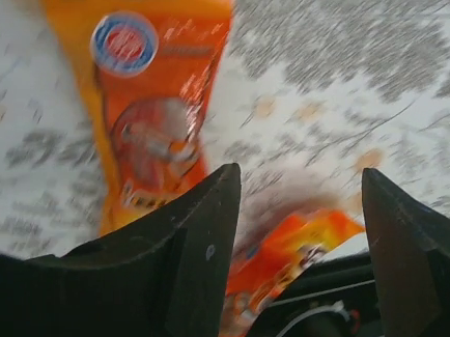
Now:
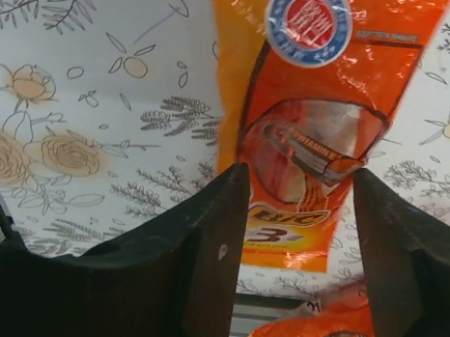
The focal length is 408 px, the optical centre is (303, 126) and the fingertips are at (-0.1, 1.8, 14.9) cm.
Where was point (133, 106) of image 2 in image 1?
out of view
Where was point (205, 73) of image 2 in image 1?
[56, 105]
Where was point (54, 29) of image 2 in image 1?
out of view
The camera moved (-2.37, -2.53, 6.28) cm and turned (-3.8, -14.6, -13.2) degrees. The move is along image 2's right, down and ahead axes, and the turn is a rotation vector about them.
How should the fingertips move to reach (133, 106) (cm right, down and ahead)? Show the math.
Match in image 1: out of view, so can't triangulate
Estimated depth ≈ 17.2 cm
Right of the camera = (x - centre x) * depth / focal length = (133 - 303) * 17.2 / 408 = -7.2 cm
Down from the camera = (y - centre y) * depth / focal length = (106 - 126) * 17.2 / 408 = -0.8 cm
From the fingertips = (right, down, depth) - fingertips = (-7.2, -0.8, 17.2) - (-0.1, 1.8, 14.9) = (-7.1, -2.6, 2.3) cm
Between the fingers? no
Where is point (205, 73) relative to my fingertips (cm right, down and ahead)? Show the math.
Match in image 1: (56, 105)
Lens distortion: small
With the camera's turn undone = (56, 105) rotated by (3.8, 14.6, 13.2) degrees = (192, 42)
Shift in y = 42 - 73 = -31 px
Pixels from centre = 42 - 126 = -84 px
Depth = (focal length * move down - pixels from centre * move ahead) / shift = (408 * (-2.53) - (-84) * 6.28) / (-31) = (-1032.24 - (-527.52)) / (-31) = -504.72 / (-31) = 16.3 cm
Right of the camera = (x - centre x) * depth / focal length = (205 - 303) * 16.3 / 408 = -3.9 cm
Down from the camera = (y - centre y) * depth / focal length = (73 - 126) * 16.3 / 408 = -2.1 cm
From the fingertips = (right, down, depth) - fingertips = (-3.9, -2.1, 16.3) - (-0.1, 1.8, 14.9) = (-3.8, -3.9, 1.4) cm
Between the fingers? no
